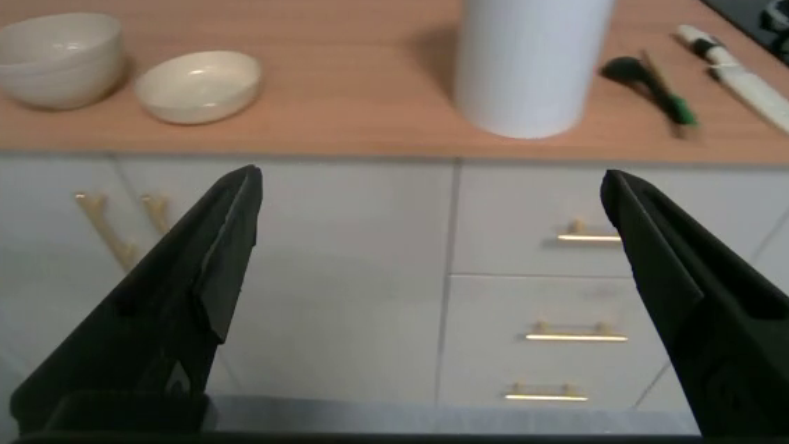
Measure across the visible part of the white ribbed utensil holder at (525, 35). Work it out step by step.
Actual span ~ 12.8 cm
Opposite edges: (461, 30), (603, 43)
Apparent span = sqrt((603 - 461)**2 + (43 - 30)**2) = 143 px
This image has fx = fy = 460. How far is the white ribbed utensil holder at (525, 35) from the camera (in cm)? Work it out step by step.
Distance = focal length * actual span / apparent span = 460 * 12.8 / 143 = 41.2 cm
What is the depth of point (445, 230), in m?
0.550
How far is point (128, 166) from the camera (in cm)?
49.7
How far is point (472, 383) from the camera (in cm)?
83.9
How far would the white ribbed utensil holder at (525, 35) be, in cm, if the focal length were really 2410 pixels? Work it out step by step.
Distance = focal length * actual span / apparent span = 2410 * 12.8 / 143 = 215.7 cm
